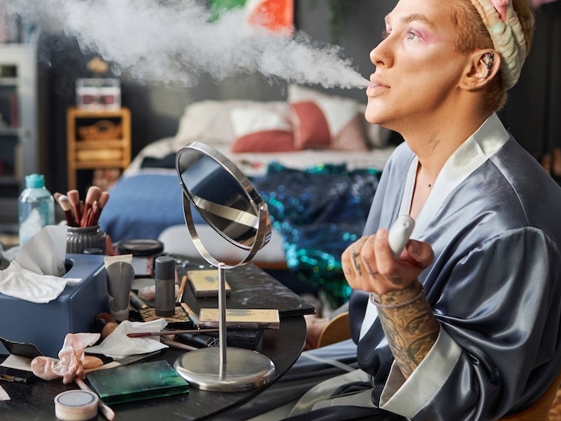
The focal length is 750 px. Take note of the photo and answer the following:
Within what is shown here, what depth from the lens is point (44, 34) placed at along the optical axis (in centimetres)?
570

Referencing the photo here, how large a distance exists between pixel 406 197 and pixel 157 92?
4.68 metres

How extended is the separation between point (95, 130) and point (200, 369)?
15.9 ft

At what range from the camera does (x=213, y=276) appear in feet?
5.59

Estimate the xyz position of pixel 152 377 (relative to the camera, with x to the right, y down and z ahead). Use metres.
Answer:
(-0.20, 0.26, 1.17)

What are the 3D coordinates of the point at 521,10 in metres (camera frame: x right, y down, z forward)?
(0.43, -0.36, 1.33)

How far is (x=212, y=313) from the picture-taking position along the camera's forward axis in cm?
143

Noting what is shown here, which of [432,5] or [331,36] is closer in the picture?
[432,5]

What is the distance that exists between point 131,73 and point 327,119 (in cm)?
174

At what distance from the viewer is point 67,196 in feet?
5.44

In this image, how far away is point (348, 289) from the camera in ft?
10.1

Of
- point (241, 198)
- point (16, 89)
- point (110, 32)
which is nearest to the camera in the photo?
point (241, 198)

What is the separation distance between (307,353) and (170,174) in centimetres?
267

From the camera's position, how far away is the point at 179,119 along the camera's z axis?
237 inches

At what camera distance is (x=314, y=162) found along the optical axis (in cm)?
465

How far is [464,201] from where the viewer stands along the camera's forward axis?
131 cm

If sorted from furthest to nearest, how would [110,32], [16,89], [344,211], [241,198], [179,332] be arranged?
[16,89]
[110,32]
[344,211]
[179,332]
[241,198]

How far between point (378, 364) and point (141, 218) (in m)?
2.20

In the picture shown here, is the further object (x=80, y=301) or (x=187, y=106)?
(x=187, y=106)

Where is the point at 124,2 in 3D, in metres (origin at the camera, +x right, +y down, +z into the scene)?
(-1.13, -1.50, 5.37)

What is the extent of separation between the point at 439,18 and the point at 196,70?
4.82m

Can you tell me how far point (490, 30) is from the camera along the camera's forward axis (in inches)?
51.9

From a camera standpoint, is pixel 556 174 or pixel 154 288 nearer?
pixel 154 288
